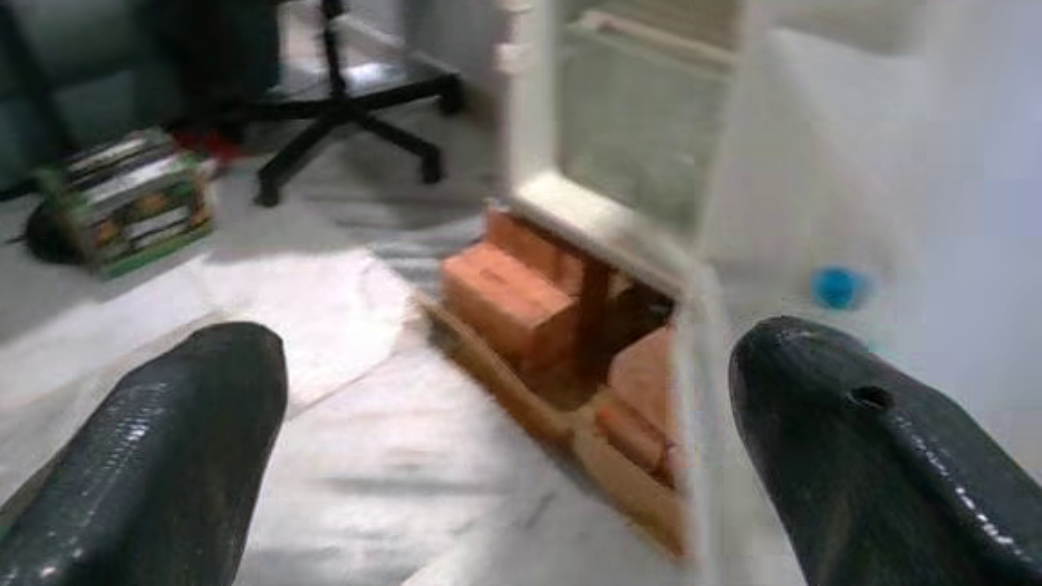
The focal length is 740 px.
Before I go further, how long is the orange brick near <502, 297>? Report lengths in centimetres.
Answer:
Probably 22.1 cm.
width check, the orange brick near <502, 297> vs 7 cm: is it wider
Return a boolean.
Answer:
true
